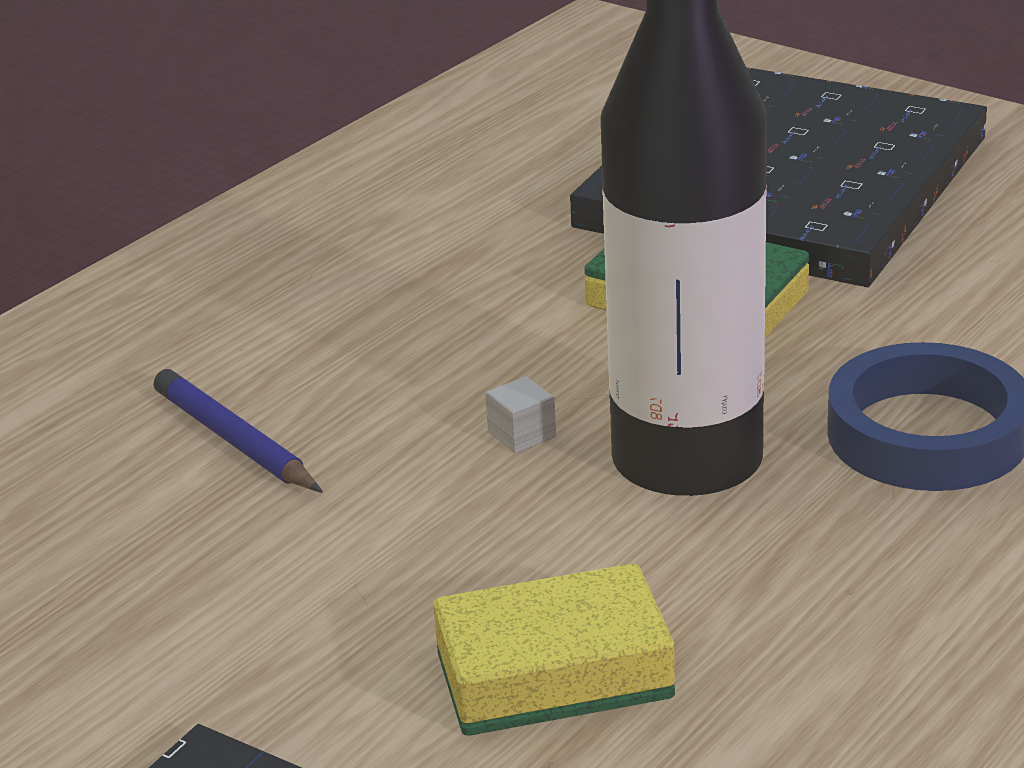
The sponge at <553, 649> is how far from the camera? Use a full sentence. The picture puts the sponge at <553, 649> at a depth of 91.8 centimetres.
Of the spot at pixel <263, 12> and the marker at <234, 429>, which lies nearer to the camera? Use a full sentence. For the spot at pixel <263, 12> versus the marker at <234, 429>, closer to the camera is the marker at <234, 429>.
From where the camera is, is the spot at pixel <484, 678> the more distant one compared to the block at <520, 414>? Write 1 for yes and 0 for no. 0
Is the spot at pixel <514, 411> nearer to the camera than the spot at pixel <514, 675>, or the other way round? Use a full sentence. In this photo, of the spot at pixel <514, 675> and the spot at pixel <514, 411>, the one closer to the camera is the spot at pixel <514, 675>.
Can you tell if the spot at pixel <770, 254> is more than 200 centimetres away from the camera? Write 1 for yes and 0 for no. 0
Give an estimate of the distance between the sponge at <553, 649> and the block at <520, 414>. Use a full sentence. Going straight from the sponge at <553, 649> to the block at <520, 414> covers 19.8 centimetres.
